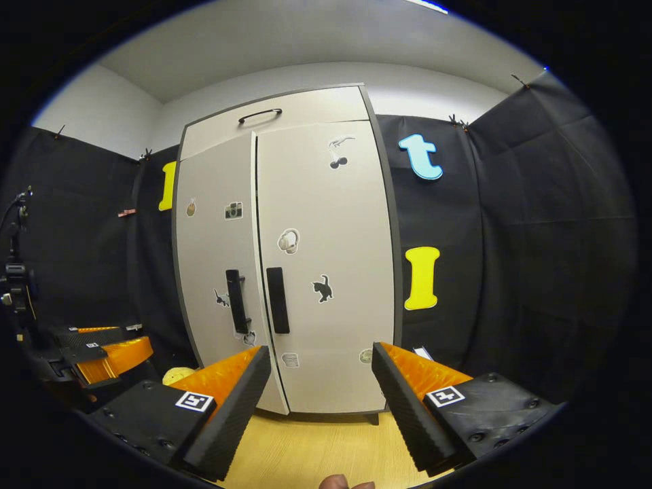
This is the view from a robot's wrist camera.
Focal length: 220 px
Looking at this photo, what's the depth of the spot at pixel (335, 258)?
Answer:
41.0 cm
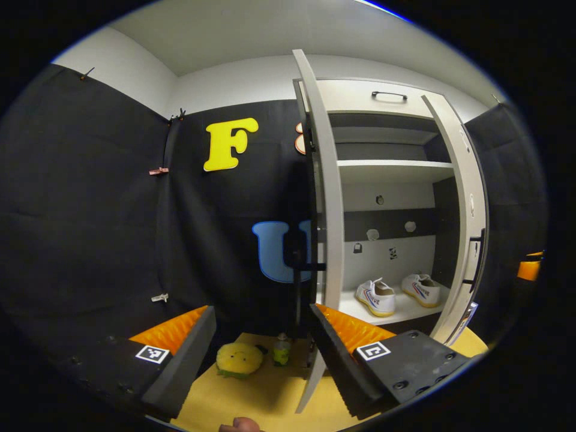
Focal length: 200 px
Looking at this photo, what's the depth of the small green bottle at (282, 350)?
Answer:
52.6 cm
